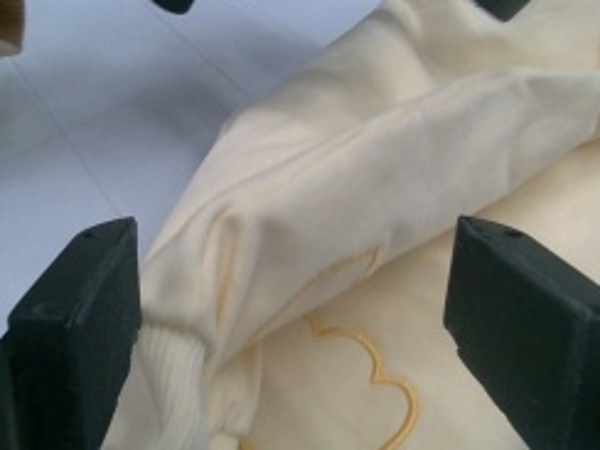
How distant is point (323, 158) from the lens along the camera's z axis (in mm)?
167

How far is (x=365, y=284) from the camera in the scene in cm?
20.4

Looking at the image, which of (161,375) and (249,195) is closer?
(161,375)

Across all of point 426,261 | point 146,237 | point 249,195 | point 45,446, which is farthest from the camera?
point 146,237

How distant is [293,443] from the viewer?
0.171 metres

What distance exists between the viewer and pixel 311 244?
165 millimetres

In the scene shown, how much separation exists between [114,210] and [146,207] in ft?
0.050

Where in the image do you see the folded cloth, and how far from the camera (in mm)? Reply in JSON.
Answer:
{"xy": [463, 124], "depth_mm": 186}

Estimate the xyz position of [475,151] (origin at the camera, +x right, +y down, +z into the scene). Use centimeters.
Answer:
(6.0, -2.5, 19.1)

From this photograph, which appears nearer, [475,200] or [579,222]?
[475,200]

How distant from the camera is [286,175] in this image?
0.163 meters

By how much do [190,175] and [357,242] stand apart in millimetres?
114

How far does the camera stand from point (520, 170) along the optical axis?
20.8cm

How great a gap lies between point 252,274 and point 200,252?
0.70 inches

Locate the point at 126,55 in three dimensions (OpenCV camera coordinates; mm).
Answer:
(-106, -104, 316)

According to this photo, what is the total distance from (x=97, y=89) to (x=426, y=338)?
8.90 inches

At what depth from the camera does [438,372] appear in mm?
184

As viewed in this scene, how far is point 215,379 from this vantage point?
167 millimetres
